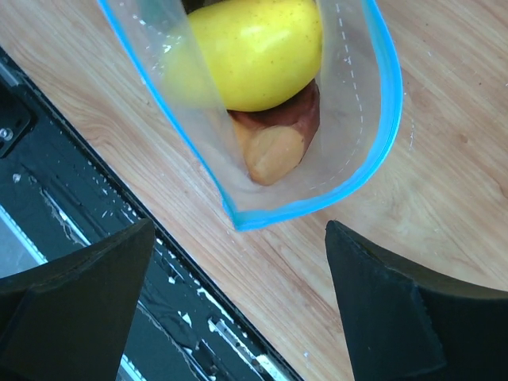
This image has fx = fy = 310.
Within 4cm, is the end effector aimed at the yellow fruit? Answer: No
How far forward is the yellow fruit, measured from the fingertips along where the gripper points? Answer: ~7.3cm
